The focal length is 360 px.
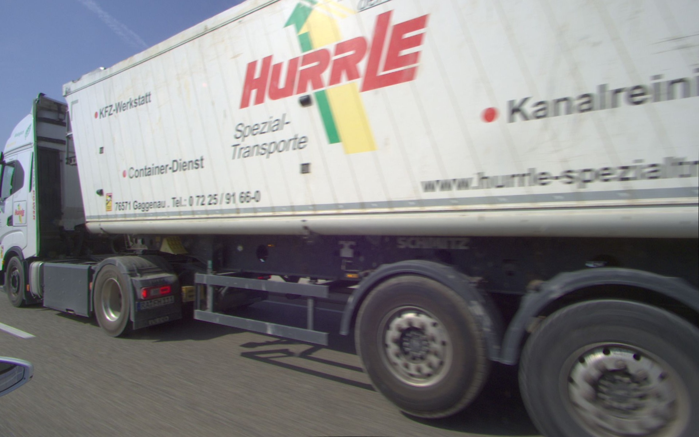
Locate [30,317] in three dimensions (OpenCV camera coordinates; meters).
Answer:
(-5.53, 1.52, 6.17)

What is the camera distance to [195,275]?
4.73 m

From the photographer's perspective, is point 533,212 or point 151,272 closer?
point 533,212

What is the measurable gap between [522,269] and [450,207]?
98 cm

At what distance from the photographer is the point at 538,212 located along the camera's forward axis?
262cm

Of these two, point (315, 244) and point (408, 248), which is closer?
point (408, 248)

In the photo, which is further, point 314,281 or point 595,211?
point 314,281

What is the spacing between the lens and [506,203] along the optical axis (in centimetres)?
275

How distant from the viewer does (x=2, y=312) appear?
650cm

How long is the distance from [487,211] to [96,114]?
5.89m

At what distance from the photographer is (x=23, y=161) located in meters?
7.19

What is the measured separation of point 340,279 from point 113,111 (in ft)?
13.8

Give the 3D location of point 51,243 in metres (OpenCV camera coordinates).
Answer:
(-5.18, 0.31, 6.21)

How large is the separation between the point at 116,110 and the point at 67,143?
6.46 ft

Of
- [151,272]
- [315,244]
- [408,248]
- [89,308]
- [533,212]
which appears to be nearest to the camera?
[533,212]

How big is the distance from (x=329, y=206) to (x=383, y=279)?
86 cm

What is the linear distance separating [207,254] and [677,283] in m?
5.00

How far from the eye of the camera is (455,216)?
9.69 feet

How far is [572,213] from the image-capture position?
8.26 feet

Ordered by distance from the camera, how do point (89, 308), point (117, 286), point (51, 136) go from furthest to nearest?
1. point (51, 136)
2. point (89, 308)
3. point (117, 286)

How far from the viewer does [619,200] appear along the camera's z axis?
201 centimetres

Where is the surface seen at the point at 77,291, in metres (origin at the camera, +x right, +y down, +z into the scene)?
(-4.45, 1.04, 5.83)

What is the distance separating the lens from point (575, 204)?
2.12 m
